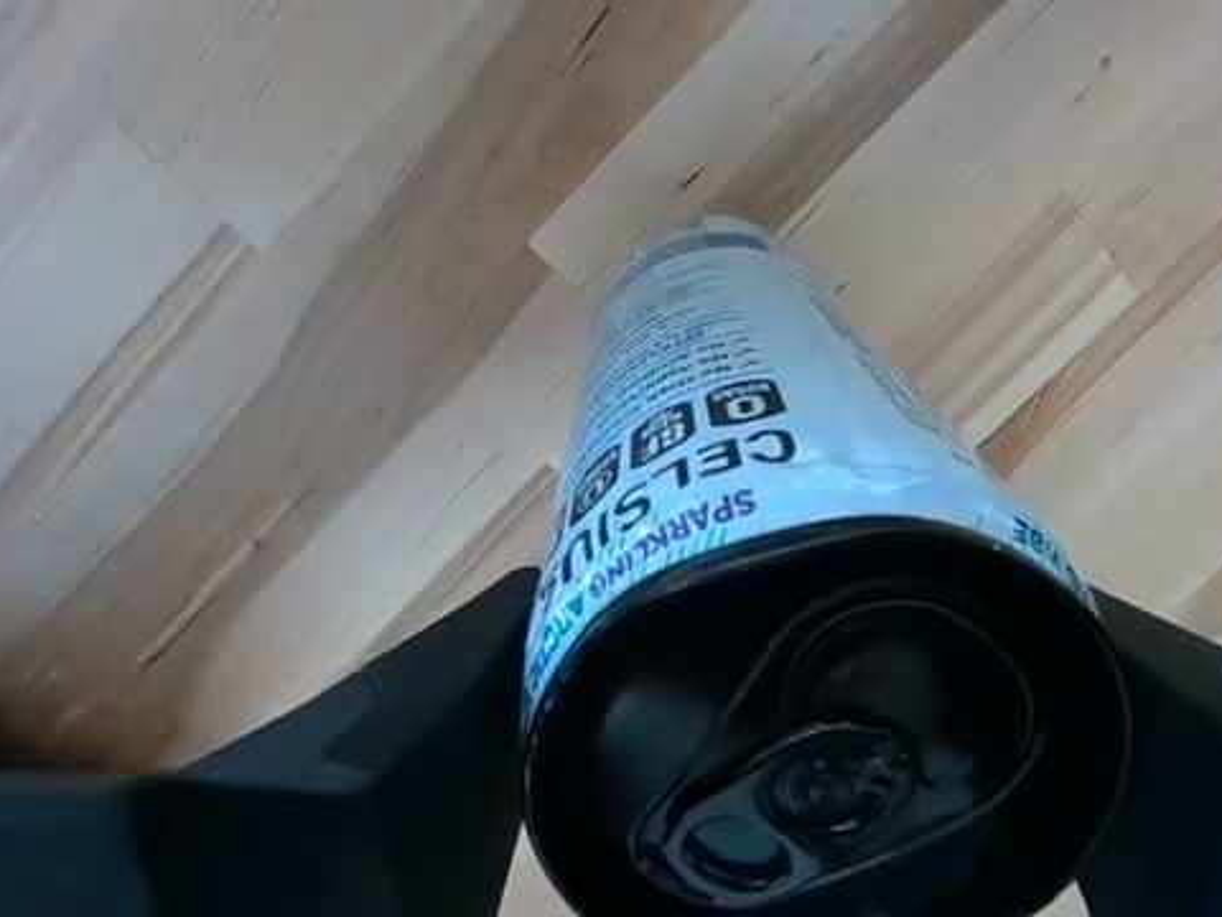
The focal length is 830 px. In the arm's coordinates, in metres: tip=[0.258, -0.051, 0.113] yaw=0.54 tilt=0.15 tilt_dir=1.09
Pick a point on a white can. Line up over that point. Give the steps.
White can: pixel (739, 485)
Going straight down, the gripper lands at: (768, 609)
Gap right in the picture ≈ -0.009 m
Gap up in the picture ≈ 0.025 m
Picture right, in the arm's axes = (cos(yaw), sin(yaw)) = (cos(0.54), sin(0.54)) = (0.858, 0.514)
Picture up, in the arm's axes = (-sin(yaw), cos(yaw)) = (-0.514, 0.858)
Move = gap right × picture right + gap up × picture up = -0.009 × (0.858, 0.514) + 0.025 × (-0.514, 0.858) = (-0.021, 0.017) m
New position = tip + move = (0.258, -0.051) + (-0.021, 0.017) = (0.237, -0.034) m
Distance to move = √((-0.021)² + 0.017²) = 0.027 m
Already lined up (within 0.02 m)? 0.027 ≥ 0.02, so no
